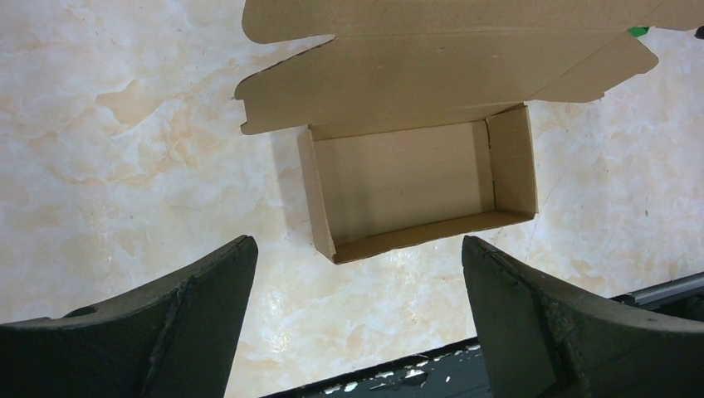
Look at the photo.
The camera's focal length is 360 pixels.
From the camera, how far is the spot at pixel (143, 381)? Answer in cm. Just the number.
7.2
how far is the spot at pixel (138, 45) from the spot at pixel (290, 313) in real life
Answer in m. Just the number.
0.234
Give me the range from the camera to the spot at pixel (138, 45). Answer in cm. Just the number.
25.6
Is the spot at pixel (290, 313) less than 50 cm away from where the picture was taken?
yes
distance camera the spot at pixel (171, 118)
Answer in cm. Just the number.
26.4
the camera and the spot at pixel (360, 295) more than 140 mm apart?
yes
